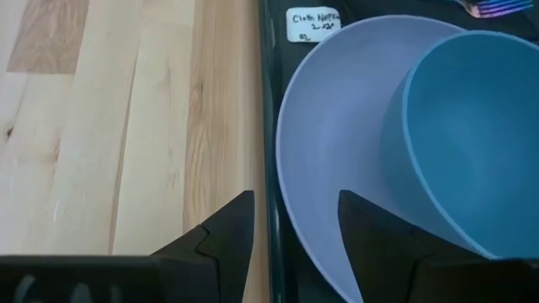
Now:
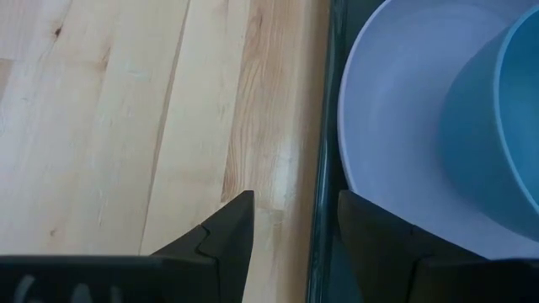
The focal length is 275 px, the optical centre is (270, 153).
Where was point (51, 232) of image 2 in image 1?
out of view
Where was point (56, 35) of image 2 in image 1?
[8, 136]
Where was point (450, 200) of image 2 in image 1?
hidden
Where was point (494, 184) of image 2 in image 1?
[429, 211]
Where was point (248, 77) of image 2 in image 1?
[194, 141]
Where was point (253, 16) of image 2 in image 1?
[194, 83]
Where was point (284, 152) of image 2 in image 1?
hidden
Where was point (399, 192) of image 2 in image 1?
hidden
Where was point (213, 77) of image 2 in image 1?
[161, 148]
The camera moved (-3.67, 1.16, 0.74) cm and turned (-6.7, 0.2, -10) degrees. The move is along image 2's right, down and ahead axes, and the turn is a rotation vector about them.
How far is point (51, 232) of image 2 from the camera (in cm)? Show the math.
Match in image 1: out of view, so can't triangulate
Depth ≈ 15.6 cm
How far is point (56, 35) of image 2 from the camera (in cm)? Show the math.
Match in image 1: (8, 136)
Lens distortion: small
With the camera's turn undone = (8, 136) rotated by (6.7, -0.2, 10) degrees = (10, 56)
Disparity in x = 10 - 56 = -46 px
Pixels from centre = 10 - 270 = -260 px
Depth = (focal length * move right - pixels from centre * move ahead) / disparity = (275 * (-3.67) - (-260) * 0.74) / (-46) = (-1009.25 - (-192.4)) / (-46) = -816.85 / (-46) = 17.8 cm
